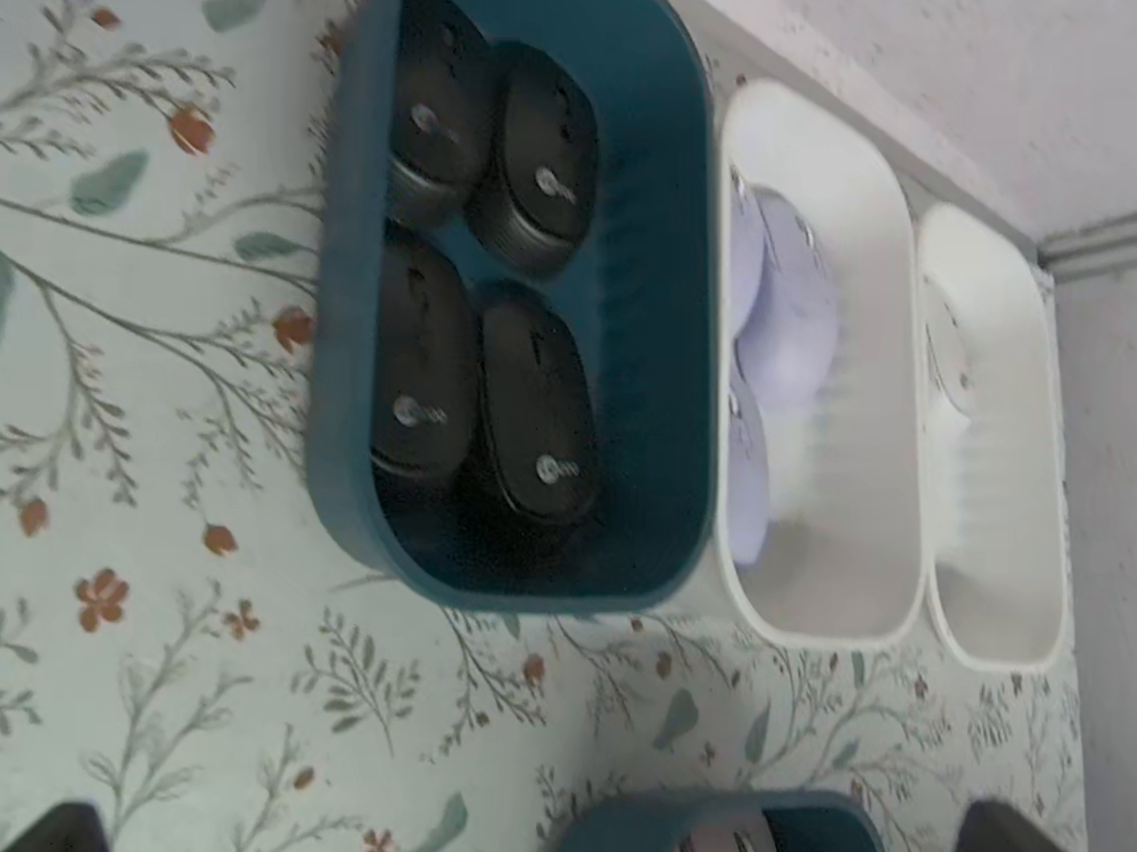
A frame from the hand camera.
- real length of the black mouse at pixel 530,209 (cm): 10
